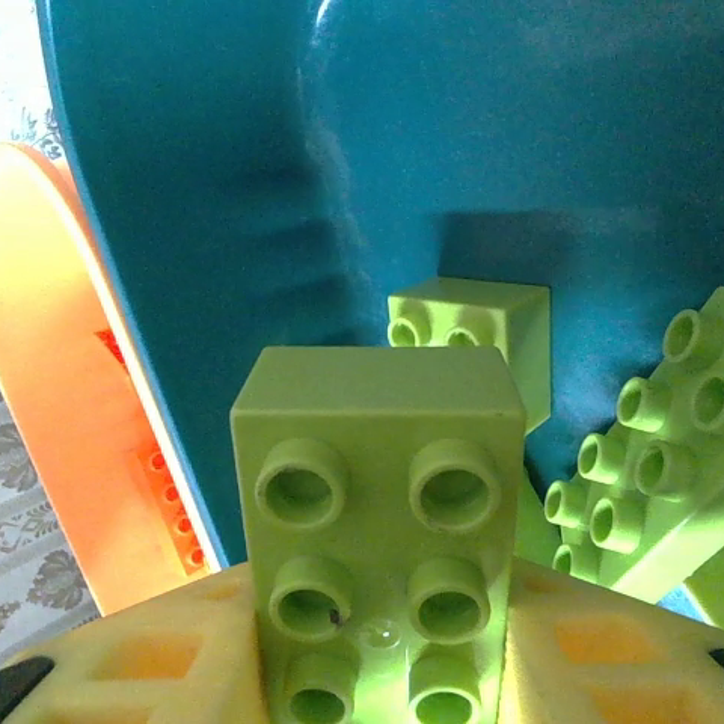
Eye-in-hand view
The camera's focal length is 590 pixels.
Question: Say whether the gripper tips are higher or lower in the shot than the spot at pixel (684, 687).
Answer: Higher.

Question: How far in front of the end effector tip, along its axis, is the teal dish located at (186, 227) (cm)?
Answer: About 7.0 cm.

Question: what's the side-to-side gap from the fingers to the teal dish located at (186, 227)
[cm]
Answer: Left 4.4 cm.

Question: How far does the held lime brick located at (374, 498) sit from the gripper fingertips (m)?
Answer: About 0.033 m.

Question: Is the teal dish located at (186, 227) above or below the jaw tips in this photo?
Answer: Above.

